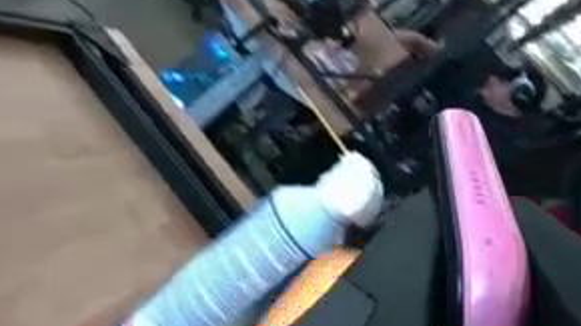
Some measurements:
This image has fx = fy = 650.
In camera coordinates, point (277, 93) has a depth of 2.35 metres.
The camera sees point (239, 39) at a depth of 2.24 metres.
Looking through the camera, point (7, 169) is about 0.53 metres away.
